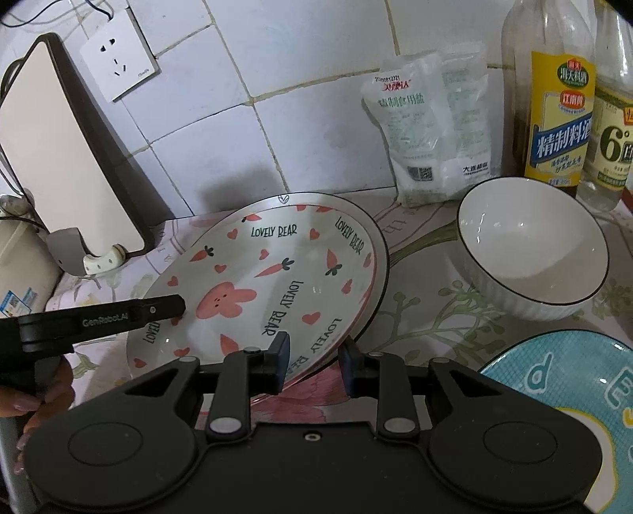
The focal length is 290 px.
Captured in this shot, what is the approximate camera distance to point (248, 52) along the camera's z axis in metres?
0.214

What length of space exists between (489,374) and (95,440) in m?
0.177

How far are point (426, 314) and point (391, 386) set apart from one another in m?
0.147

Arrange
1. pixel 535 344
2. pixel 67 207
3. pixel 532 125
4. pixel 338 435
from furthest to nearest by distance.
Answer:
1. pixel 67 207
2. pixel 532 125
3. pixel 535 344
4. pixel 338 435

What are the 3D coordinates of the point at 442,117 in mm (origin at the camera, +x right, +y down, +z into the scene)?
(111, -136, 209)

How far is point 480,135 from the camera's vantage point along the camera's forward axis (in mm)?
212

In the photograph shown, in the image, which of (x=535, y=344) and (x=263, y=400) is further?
(x=263, y=400)

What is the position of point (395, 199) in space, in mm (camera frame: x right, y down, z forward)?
(87, -81, 296)

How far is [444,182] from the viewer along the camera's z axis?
9.41 inches

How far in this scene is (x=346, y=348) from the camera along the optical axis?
0.380ft

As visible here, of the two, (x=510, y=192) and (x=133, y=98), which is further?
(x=133, y=98)

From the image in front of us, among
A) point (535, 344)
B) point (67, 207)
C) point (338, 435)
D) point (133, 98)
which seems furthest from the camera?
point (67, 207)

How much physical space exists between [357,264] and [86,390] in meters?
0.343

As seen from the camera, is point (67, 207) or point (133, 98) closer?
point (133, 98)

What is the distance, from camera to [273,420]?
19.1 cm

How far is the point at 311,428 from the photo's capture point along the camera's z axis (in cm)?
5.8

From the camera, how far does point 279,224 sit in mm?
240

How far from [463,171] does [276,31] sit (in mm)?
214

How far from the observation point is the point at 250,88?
0.246 metres

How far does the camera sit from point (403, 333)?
20.3 cm

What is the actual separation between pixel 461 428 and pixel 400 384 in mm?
24

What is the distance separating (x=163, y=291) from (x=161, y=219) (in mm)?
220

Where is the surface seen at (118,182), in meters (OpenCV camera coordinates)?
(-0.258, -0.123, 0.311)
